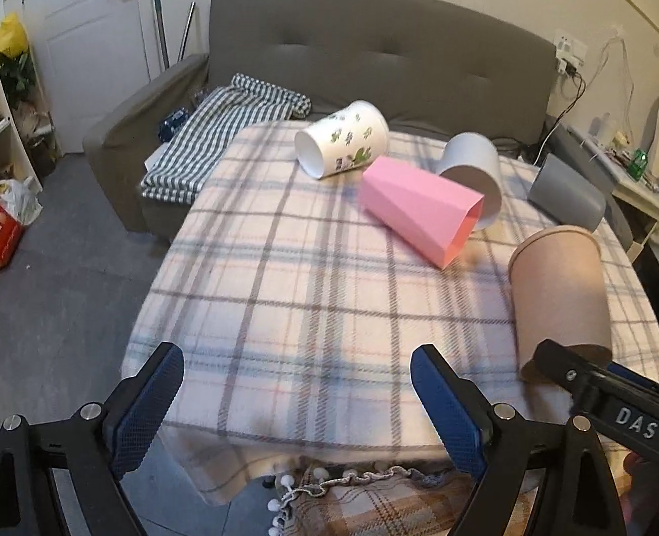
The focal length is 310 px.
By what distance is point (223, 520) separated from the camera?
1.460ft

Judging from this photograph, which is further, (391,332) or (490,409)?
(391,332)

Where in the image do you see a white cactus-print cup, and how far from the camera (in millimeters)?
(342,138), 277 millimeters

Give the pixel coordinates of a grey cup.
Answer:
(565, 195)

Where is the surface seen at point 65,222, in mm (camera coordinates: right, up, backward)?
(-1062, 182, -917)

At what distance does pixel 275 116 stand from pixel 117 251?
66.4 centimetres

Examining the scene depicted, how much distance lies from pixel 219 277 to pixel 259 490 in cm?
53.2

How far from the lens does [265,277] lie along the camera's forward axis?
22.2 centimetres

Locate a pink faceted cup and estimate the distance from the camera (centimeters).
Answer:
(418, 208), 22.3 centimeters

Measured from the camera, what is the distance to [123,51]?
0.842m

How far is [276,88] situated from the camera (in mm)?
823

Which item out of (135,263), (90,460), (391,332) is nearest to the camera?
(90,460)

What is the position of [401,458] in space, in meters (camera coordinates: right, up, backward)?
(0.046, -0.114, -0.158)

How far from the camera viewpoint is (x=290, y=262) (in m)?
0.233

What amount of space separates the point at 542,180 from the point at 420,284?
0.229 m

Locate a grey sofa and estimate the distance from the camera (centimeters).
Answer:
(358, 46), 74.9 centimeters

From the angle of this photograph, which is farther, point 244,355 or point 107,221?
point 107,221

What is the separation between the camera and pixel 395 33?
70.8 cm

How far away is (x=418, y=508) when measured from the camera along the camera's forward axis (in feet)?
0.426

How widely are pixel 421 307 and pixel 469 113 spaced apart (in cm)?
88.7

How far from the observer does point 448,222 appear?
0.690 ft
